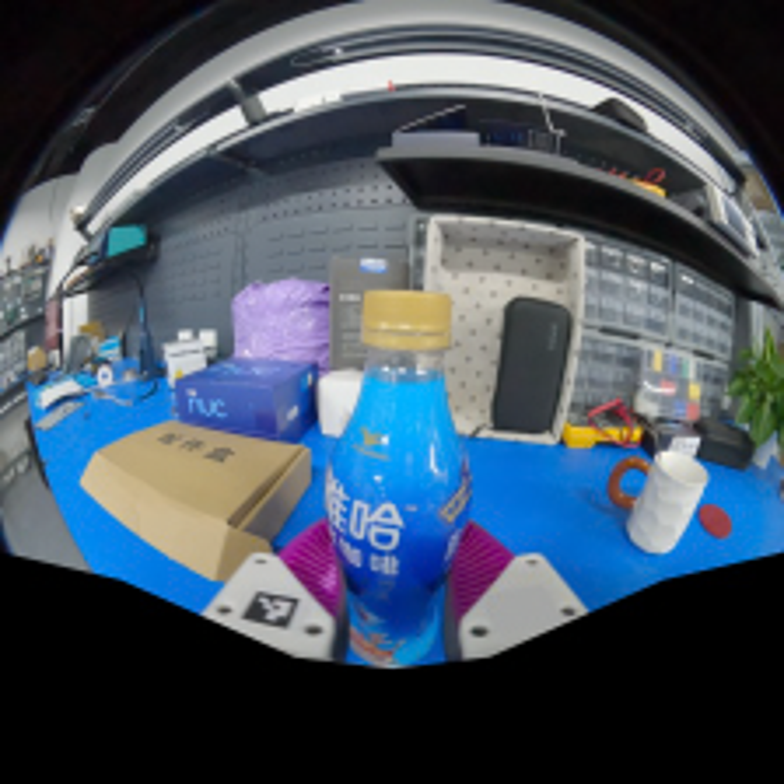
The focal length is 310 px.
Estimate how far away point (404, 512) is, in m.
0.084
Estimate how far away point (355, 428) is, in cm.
9.3
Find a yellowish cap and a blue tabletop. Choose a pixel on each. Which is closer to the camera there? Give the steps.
Yellowish cap: at (407, 327), depth ≈ 8.2 cm
Blue tabletop: at (526, 474), depth ≈ 38.1 cm
Comparison: 8.2 < 38.1
Closer: yellowish cap
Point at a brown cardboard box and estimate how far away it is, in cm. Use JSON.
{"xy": [194, 491], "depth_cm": 21.1}
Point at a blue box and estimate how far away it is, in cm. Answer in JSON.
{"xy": [246, 397], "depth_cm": 37.7}
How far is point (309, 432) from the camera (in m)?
0.494
